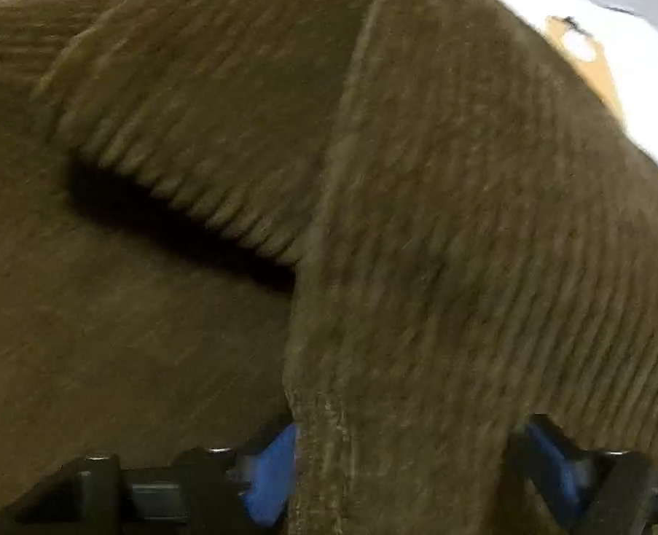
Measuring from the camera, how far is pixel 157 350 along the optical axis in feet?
0.446

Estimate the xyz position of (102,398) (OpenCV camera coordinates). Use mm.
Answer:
(-58, 31, 126)

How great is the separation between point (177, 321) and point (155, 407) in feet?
0.078

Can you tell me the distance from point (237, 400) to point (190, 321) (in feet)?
0.081

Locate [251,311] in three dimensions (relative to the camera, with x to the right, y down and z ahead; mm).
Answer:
(-21, 12, 147)

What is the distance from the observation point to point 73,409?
0.123 m

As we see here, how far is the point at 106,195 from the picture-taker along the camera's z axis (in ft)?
0.490

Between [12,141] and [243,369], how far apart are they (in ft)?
0.341

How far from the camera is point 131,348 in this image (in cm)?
13.5

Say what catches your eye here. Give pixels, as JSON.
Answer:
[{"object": "pants", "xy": [191, 47]}]

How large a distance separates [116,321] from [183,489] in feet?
0.223

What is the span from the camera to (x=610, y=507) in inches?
2.66

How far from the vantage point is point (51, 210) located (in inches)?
5.67

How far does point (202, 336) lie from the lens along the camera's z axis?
0.141m

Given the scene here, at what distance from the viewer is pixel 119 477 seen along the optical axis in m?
0.083
